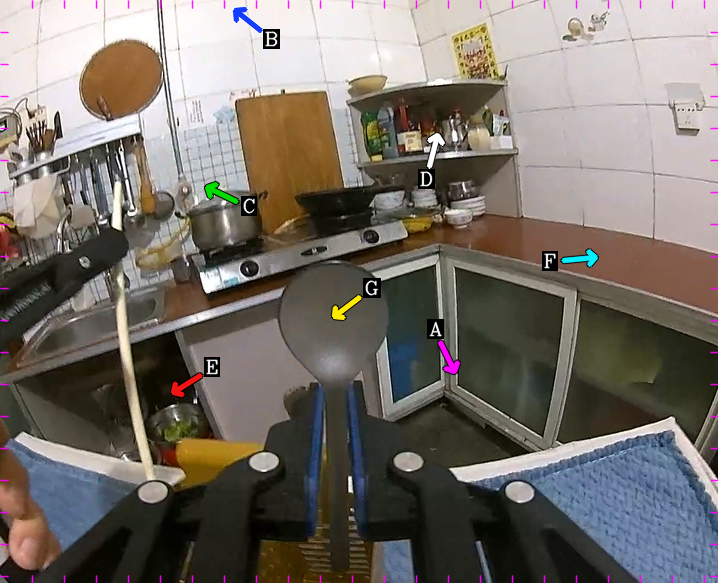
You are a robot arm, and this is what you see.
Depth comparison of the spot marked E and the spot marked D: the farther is the spot marked D.
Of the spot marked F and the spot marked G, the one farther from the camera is the spot marked F.
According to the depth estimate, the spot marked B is 120 cm from the camera.
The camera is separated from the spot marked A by 140 cm.
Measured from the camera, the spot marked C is 136 cm away.
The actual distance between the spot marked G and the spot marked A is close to 138 cm.
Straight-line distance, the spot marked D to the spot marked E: 158 cm.
